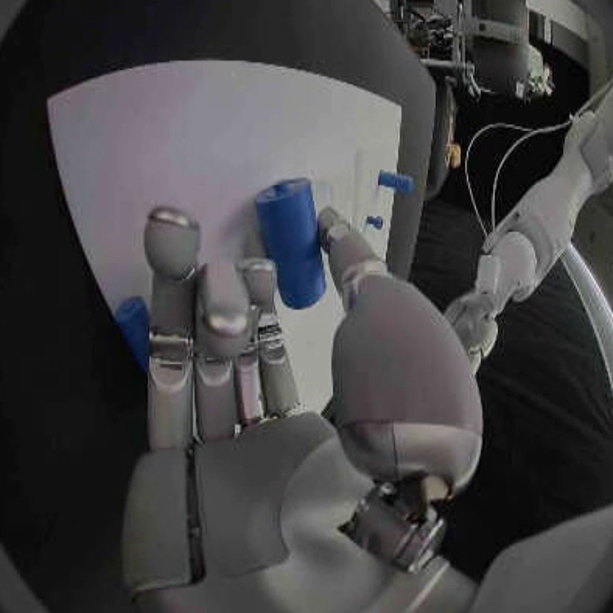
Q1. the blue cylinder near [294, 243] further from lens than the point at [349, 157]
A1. No

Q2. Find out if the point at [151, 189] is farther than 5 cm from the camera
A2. Yes

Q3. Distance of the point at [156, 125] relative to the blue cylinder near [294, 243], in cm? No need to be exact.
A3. About 9 cm

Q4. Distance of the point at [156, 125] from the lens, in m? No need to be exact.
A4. About 0.06 m

